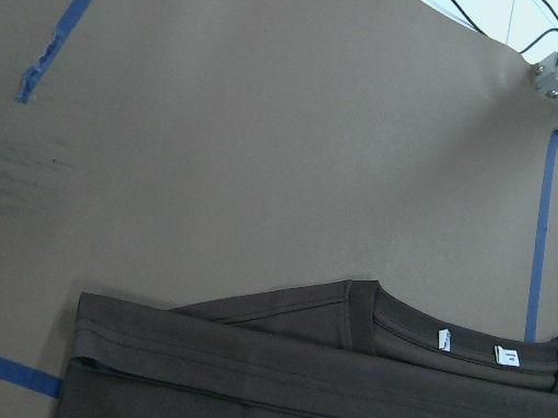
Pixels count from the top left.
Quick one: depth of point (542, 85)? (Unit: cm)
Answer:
About 46.7 cm.
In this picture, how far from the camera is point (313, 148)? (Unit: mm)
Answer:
Estimated at 376 mm.
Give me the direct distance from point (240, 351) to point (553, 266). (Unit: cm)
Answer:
About 27.5 cm, straight-line.
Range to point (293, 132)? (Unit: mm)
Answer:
374 mm or so.
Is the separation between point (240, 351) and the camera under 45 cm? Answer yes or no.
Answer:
Yes.
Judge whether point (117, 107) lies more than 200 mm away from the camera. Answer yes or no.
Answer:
Yes.
